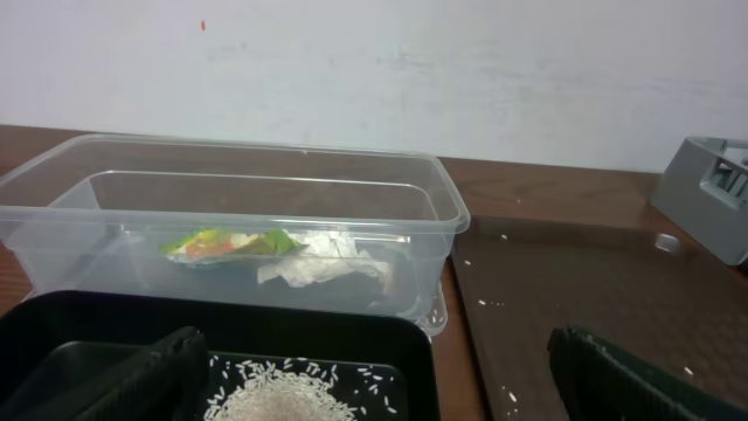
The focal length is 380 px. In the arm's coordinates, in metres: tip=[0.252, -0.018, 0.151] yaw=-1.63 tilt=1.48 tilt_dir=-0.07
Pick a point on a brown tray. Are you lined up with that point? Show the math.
Brown tray: pixel (627, 282)
Going straight down, the gripper lands: below the picture
Gap right in the picture ≈ 0.282 m
Gap up in the picture ≈ 0.232 m
Picture right, in the arm's axes = (cos(yaw), sin(yaw)) = (cos(-1.63), sin(-1.63)) = (-0.059, -0.998)
Picture up, in the arm's axes = (-sin(yaw), cos(yaw)) = (0.998, -0.059)
Move = gap right × picture right + gap up × picture up = 0.282 × (-0.059, -0.998) + 0.232 × (0.998, -0.059) = (0.215, -0.295) m
New position = tip + move = (0.252, -0.018) + (0.215, -0.295) = (0.467, -0.313) m
Length of the move = √(0.215² + (-0.295)²) = 0.365 m
Lined up (within 0.02 m)? 0.365 ≥ 0.02, so no
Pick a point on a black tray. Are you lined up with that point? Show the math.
Black tray: pixel (71, 332)
Going straight down, the gripper lands: below the picture
Gap right in the picture ≈ -0.197 m
Gap up in the picture ≈ 0.119 m
Picture right, in the arm's axes = (cos(yaw), sin(yaw)) = (cos(-1.63), sin(-1.63)) = (-0.059, -0.998)
Picture up, in the arm's axes = (-sin(yaw), cos(yaw)) = (0.998, -0.059)
Move = gap right × picture right + gap up × picture up = -0.197 × (-0.059, -0.998) + 0.119 × (0.998, -0.059) = (0.130, 0.190) m
New position = tip + move = (0.252, -0.018) + (0.130, 0.190) = (0.382, 0.172) m
Length of the move = √(0.130² + 0.190²) = 0.230 m
Lined up (within 0.02 m)? 0.230 ≥ 0.02, so no
